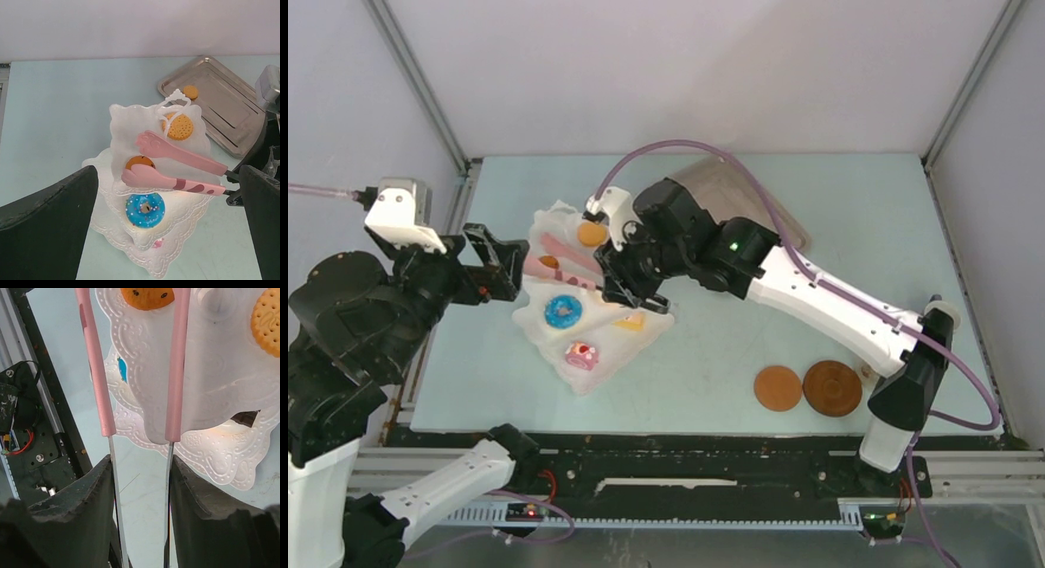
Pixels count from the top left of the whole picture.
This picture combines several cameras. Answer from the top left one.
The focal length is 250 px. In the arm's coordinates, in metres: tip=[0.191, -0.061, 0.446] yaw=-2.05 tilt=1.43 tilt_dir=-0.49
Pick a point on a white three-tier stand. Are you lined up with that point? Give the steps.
White three-tier stand: at (154, 256)
Where the gripper would land if lowered straight down: (142, 247)
Gap right in the image ≈ 0.031 m
Gap up in the image ≈ 0.001 m
Image right, in the arm's axes = (cos(yaw), sin(yaw)) = (cos(-2.05), sin(-2.05)) = (-0.461, -0.887)
Image up, in the arm's axes = (-sin(yaw), cos(yaw)) = (0.887, -0.461)
Move = gap right * image right + gap up * image up = 0.031 * (-0.461, -0.887) + 0.001 * (0.887, -0.461) = (-0.013, -0.028) m
New position = tip + move = (0.191, -0.061) + (-0.013, -0.028) = (0.178, -0.089) m
Length of the move = sqrt((-0.013)^2 + (-0.028)^2) = 0.031 m
Lined up (within 0.02 m)? 0.031 >= 0.02, so no
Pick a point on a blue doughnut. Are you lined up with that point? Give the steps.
Blue doughnut: at (145, 210)
Where the gripper would land if lowered straight down: (142, 247)
Gap right in the image ≈ 0.002 m
Gap up in the image ≈ 0.059 m
Image right, in the arm's axes = (cos(yaw), sin(yaw)) = (cos(-2.05), sin(-2.05)) = (-0.461, -0.887)
Image up, in the arm's axes = (-sin(yaw), cos(yaw)) = (0.887, -0.461)
Move = gap right * image right + gap up * image up = 0.002 * (-0.461, -0.887) + 0.059 * (0.887, -0.461) = (0.051, -0.029) m
New position = tip + move = (0.191, -0.061) + (0.051, -0.029) = (0.242, -0.090) m
Length of the move = sqrt(0.051^2 + (-0.029)^2) = 0.059 m
Lined up (within 0.02 m)? 0.059 >= 0.02, so no
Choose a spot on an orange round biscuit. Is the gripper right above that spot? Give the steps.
Orange round biscuit: at (178, 126)
Where the gripper would land if lowered straight down: (142, 247)
Gap right in the image ≈ 0.040 m
Gap up in the image ≈ 0.159 m
Image right, in the arm's axes = (cos(yaw), sin(yaw)) = (cos(-2.05), sin(-2.05)) = (-0.461, -0.887)
Image up, in the arm's axes = (-sin(yaw), cos(yaw)) = (0.887, -0.461)
Move = gap right * image right + gap up * image up = 0.040 * (-0.461, -0.887) + 0.159 * (0.887, -0.461) = (0.123, -0.109) m
New position = tip + move = (0.191, -0.061) + (0.123, -0.109) = (0.314, -0.170) m
Length of the move = sqrt(0.123^2 + (-0.109)^2) = 0.164 m
Lined up (within 0.02 m)? 0.164 >= 0.02, so no
